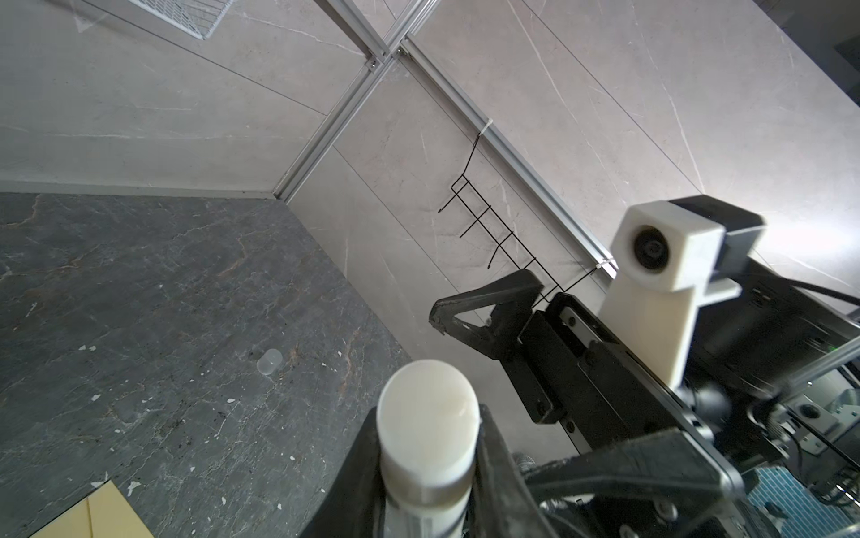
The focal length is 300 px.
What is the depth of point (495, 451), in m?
0.07
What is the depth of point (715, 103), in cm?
56.7
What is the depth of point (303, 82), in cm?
60.3
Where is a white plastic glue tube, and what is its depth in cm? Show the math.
Pixel: (428, 415)
Edges: (381, 449), (475, 449)
Apparent size = 475 - 381 = 94 px
Real size ≈ 1.9 cm
Distance from the camera = focal length * real size / apparent size = 300 * 1.9 / 94 = 6.1 cm
